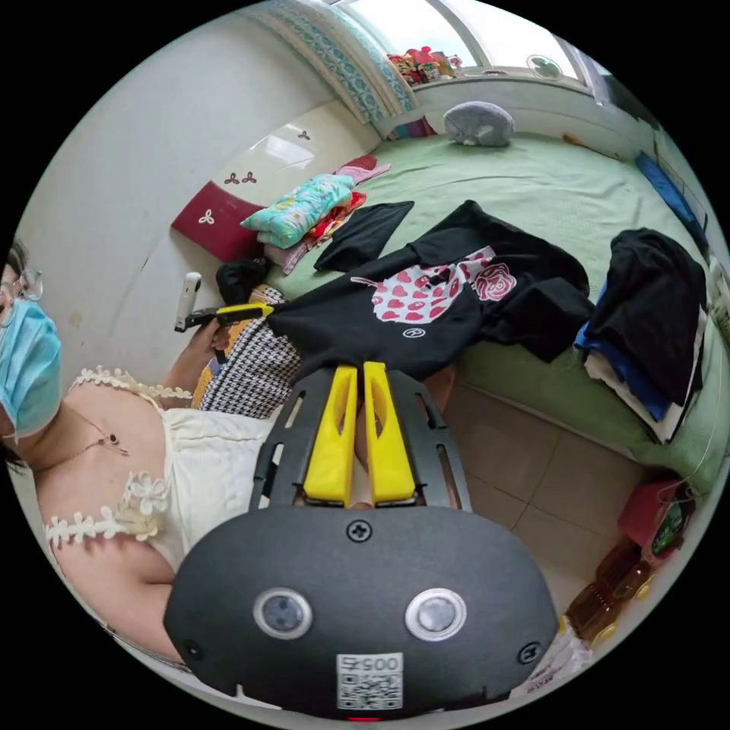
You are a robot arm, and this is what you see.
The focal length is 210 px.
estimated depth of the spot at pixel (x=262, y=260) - 82.5 cm.
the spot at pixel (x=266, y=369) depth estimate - 82.0 cm.
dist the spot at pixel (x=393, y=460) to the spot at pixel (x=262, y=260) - 103.5 cm.
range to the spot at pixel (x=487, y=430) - 66.0 cm.
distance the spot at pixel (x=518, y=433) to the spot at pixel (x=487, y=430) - 11.5 cm.
